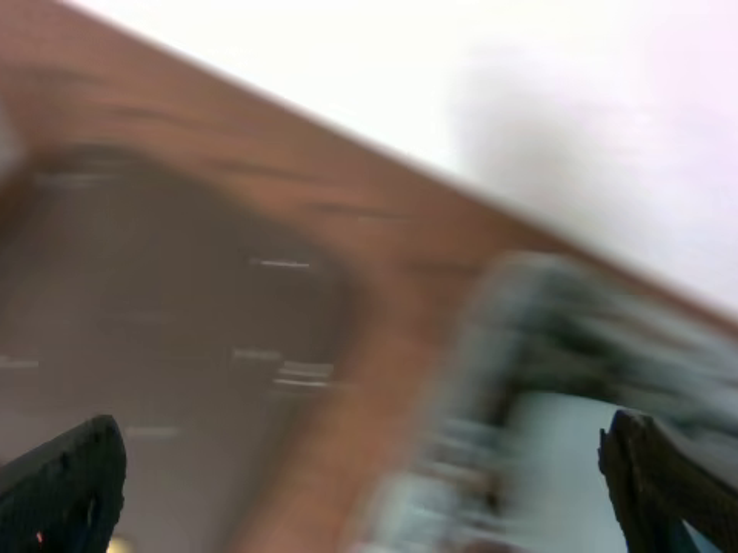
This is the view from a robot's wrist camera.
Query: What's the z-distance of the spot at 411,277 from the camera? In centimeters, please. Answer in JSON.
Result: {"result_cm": 42.5}
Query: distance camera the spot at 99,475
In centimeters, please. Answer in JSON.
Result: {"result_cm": 8.7}
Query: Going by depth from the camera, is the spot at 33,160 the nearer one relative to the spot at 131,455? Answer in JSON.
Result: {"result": false}
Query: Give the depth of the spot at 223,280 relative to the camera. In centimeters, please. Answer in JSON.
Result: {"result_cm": 39.5}
